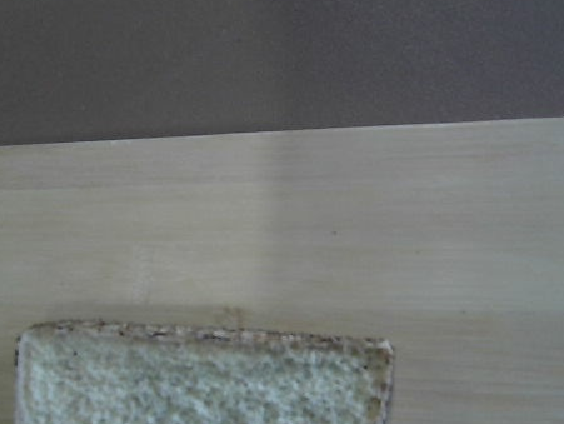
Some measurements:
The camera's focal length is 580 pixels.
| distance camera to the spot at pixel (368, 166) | 17 centimeters |
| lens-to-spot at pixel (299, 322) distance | 17 centimeters |
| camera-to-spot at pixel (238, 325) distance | 18 centimeters |
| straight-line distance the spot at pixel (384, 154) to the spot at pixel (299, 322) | 6 centimeters |
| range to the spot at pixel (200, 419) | 16 centimeters |
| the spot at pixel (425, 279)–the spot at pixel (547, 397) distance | 4 centimeters |
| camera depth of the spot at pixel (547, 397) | 15 centimeters |
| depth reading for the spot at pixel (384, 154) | 17 centimeters |
